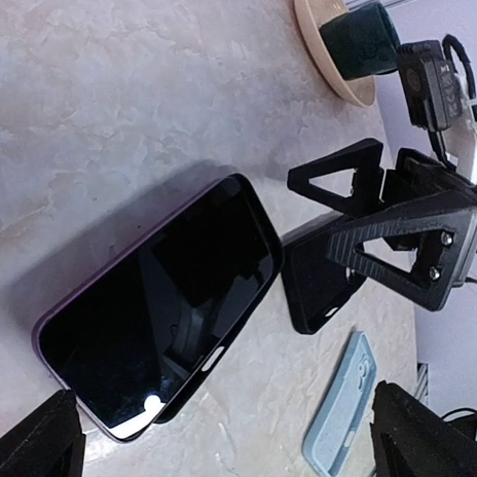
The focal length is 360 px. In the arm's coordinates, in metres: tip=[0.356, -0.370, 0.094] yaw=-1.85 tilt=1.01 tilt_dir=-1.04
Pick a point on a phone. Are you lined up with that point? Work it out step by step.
Phone: pixel (137, 337)
Going straight down, the gripper lands at: (109, 377)
Gap right in the picture ~ 0.014 m
Gap up in the picture ~ 0.016 m
Picture right, in the arm's axes = (cos(yaw), sin(yaw)) = (cos(-1.85), sin(-1.85)) = (-0.276, -0.961)
Picture up, in the arm's axes = (-sin(yaw), cos(yaw)) = (0.961, -0.276)
Move = gap right * picture right + gap up * picture up = 0.014 * (-0.276, -0.961) + 0.016 * (0.961, -0.276) = (0.012, -0.018) m
Target = tip + move = (0.356, -0.370) + (0.012, -0.018) = (0.368, -0.388) m
Length of the move = sqrt(0.012**2 + (-0.018)**2) = 0.022 m
Lined up (within 0.02 m)? 0.022 >= 0.02, so no
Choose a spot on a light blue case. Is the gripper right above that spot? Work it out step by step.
Light blue case: pixel (331, 433)
Going straight down, the gripper lands at: (109, 377)
Gap right in the picture ~ 0.240 m
Gap up in the picture ~ -0.102 m
Picture right, in the arm's axes = (cos(yaw), sin(yaw)) = (cos(-1.85), sin(-1.85)) = (-0.276, -0.961)
Picture up, in the arm's axes = (-sin(yaw), cos(yaw)) = (0.961, -0.276)
Move = gap right * picture right + gap up * picture up = 0.240 * (-0.276, -0.961) + (-0.102) * (0.961, -0.276) = (-0.164, -0.202) m
Target = tip + move = (0.356, -0.370) + (-0.164, -0.202) = (0.192, -0.572) m
Length of the move = sqrt((-0.164)**2 + (-0.202)**2) = 0.260 m
Lined up (within 0.02 m)? 0.260 >= 0.02, so no
